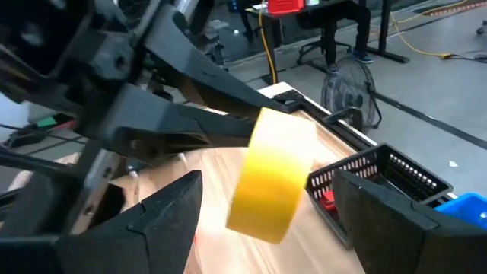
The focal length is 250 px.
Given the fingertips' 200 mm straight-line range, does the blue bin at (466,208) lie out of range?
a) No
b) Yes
b
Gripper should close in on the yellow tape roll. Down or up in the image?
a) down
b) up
b
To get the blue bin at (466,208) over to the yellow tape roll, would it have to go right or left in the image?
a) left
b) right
a
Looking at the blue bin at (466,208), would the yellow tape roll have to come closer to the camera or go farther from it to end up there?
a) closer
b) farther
b
